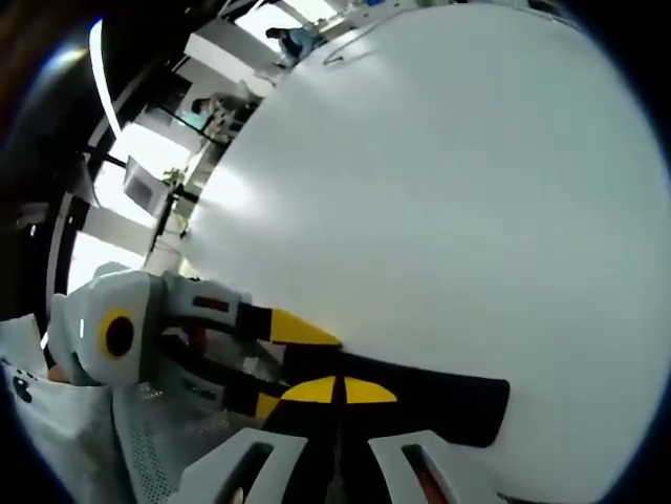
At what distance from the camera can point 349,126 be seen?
0.749 ft

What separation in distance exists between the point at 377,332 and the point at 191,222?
0.702 meters

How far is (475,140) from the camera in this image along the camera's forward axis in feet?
0.417

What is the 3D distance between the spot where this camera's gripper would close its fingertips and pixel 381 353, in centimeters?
1.7

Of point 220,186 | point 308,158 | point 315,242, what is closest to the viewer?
point 315,242

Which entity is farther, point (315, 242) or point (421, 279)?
point (315, 242)

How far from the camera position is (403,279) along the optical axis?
5.43 inches

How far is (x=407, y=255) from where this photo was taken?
0.462 feet

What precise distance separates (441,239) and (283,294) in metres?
0.144

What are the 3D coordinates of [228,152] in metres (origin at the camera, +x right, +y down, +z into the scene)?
(-0.382, -0.413, 0.625)

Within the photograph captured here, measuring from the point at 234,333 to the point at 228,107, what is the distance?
8.667ft

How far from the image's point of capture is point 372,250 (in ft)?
0.520

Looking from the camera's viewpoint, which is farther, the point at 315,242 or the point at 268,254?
the point at 268,254

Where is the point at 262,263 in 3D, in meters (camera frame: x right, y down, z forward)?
(-0.084, -0.009, 0.239)

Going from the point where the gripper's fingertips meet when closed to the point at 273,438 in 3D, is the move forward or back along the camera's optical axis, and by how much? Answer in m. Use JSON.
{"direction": "back", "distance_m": 0.077}

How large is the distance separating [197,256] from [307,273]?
361mm

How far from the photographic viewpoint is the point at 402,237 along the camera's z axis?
0.147m

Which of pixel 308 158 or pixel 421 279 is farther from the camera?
pixel 308 158

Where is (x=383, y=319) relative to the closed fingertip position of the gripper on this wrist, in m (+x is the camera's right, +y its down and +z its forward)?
(0.018, -0.024, 0.010)

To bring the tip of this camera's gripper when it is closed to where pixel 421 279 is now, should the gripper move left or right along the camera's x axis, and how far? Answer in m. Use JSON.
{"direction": "right", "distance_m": 0.041}

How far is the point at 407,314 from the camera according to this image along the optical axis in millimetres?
129

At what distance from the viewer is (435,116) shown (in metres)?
0.156

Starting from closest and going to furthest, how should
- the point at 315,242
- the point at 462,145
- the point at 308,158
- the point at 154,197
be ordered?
the point at 462,145
the point at 315,242
the point at 308,158
the point at 154,197

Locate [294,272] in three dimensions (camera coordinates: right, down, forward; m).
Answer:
(-0.040, 0.001, 0.202)

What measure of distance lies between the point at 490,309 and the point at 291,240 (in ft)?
0.602

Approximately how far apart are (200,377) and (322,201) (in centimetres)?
18.5

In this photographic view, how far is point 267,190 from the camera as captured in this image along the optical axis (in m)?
0.294
